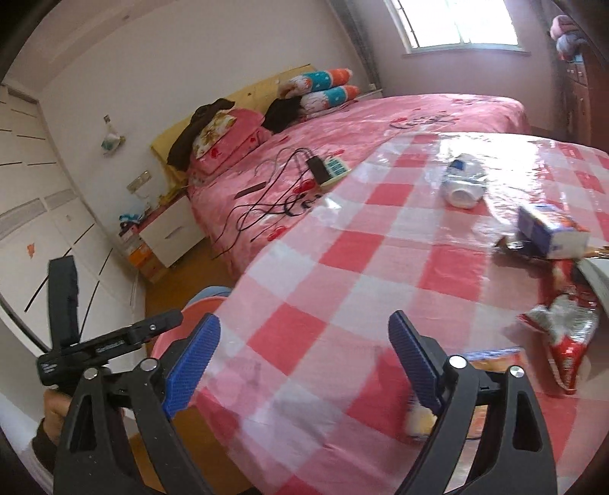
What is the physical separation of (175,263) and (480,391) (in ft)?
7.037

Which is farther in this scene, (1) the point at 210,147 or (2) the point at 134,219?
(2) the point at 134,219

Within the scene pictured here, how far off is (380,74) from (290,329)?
10.612ft

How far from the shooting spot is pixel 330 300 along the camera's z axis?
209 mm

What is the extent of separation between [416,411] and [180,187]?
80.21 inches

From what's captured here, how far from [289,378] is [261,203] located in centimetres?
63.2

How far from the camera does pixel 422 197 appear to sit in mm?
267

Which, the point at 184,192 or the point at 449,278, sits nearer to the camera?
the point at 449,278

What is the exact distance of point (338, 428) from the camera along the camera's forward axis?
12.1 centimetres

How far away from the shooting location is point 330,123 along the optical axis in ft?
4.377

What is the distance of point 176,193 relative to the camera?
1.686 metres

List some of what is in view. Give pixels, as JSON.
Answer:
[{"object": "red wrapper", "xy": [567, 335]}]

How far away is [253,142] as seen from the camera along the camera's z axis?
1.626 m

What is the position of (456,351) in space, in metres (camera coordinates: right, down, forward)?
(0.102, 0.068, 0.126)

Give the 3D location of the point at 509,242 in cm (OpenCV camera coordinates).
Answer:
(16.4, -0.8, 13.8)

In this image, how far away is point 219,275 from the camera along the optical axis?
1.406 m

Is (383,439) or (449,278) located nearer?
(383,439)

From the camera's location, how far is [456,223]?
0.211 meters
